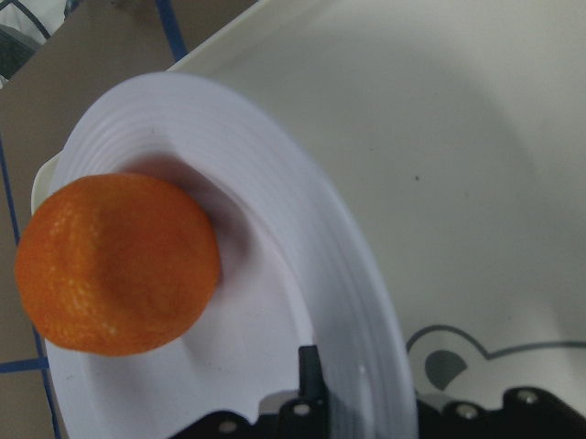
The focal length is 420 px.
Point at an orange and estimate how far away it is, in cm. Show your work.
Pixel: (116, 267)
Opposite edges: (117, 174), (117, 355)
Span in pixels = 355 - 174 = 181 px
Real span: about 6.5 cm
Depth = focal length * real span / span in pixels = 420 * 6.5 / 181 = 15.1 cm
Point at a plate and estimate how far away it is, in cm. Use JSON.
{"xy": [302, 283], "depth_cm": 12.6}
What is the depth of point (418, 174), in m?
0.166
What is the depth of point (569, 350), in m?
0.140
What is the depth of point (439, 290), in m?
0.163
